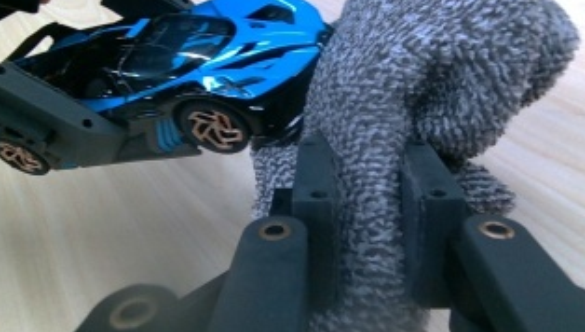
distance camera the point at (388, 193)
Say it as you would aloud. eighty-six millimetres
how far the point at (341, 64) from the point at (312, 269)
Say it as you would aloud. forty-six millimetres
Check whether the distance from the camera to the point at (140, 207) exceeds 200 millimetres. yes
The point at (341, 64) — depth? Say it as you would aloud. ninety-three millimetres
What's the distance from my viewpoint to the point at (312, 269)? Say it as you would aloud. seventy-six millimetres
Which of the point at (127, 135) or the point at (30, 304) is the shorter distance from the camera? the point at (127, 135)
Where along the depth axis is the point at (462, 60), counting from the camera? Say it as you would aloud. eighty-one millimetres
